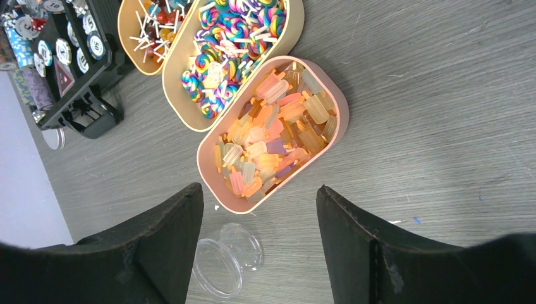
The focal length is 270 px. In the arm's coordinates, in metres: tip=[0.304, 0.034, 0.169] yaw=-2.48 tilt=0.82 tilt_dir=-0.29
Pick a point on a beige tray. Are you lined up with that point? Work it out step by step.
Beige tray: pixel (186, 109)
Going straight down, the gripper lands at: (331, 148)
Offset right in the image: about -0.193 m
Offset up in the image: about 0.029 m
Image right, in the arm's axes = (cos(yaw), sin(yaw)) = (cos(-2.48), sin(-2.48)) = (-0.789, -0.614)
Image up, in the arm's axes = (-sin(yaw), cos(yaw)) = (0.614, -0.789)
Move = offset right * image right + offset up * image up = -0.193 * (-0.789, -0.614) + 0.029 * (0.614, -0.789) = (0.170, 0.096) m
Goal = tip + move = (0.304, 0.034) + (0.170, 0.096) = (0.474, 0.130) m
Distance to move = sqrt(0.170^2 + 0.096^2) = 0.195 m
Lined up (within 0.02 m)? 0.195 >= 0.02, so no
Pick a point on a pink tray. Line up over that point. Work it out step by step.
Pink tray: pixel (235, 204)
Going straight down, the gripper lands at: (331, 148)
Offset right in the image: about -0.119 m
Offset up in the image: about -0.084 m
Image right, in the arm's axes = (cos(yaw), sin(yaw)) = (cos(-2.48), sin(-2.48)) = (-0.789, -0.614)
Image up, in the arm's axes = (-sin(yaw), cos(yaw)) = (0.614, -0.789)
Move = offset right * image right + offset up * image up = -0.119 * (-0.789, -0.614) + (-0.084) * (0.614, -0.789) = (0.042, 0.139) m
Goal = tip + move = (0.304, 0.034) + (0.042, 0.139) = (0.346, 0.173) m
Distance to move = sqrt(0.042^2 + 0.139^2) = 0.145 m
Already lined up (within 0.02 m)? 0.145 >= 0.02, so no
